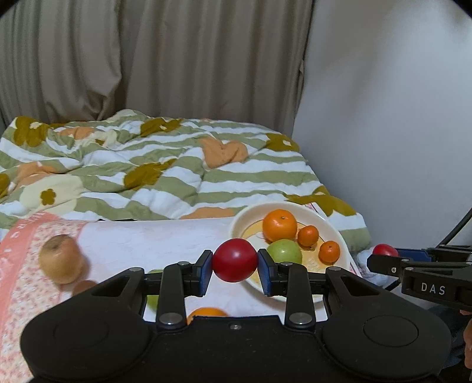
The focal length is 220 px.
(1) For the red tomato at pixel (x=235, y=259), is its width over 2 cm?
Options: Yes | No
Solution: Yes
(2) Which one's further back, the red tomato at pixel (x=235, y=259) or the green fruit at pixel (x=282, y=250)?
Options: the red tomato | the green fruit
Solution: the green fruit
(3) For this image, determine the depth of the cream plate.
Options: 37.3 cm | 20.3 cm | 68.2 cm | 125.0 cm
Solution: 37.3 cm
